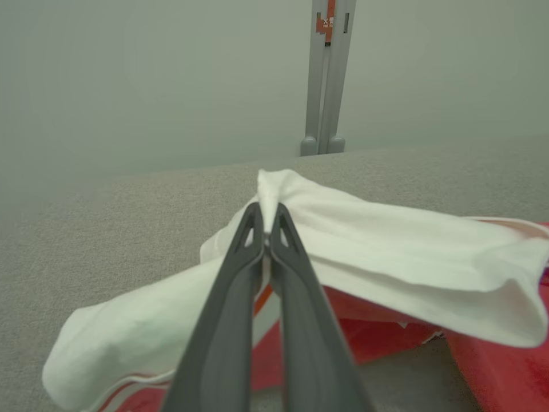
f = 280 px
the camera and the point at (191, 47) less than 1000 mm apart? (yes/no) Yes
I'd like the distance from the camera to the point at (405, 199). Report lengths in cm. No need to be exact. 31 cm.
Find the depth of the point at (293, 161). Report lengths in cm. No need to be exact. 39 cm from the camera.
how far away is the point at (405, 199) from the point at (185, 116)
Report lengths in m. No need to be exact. About 0.49 m.
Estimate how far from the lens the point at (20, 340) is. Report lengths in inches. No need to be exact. Close to 8 in.
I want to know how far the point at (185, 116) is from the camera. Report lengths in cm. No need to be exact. Around 61 cm.
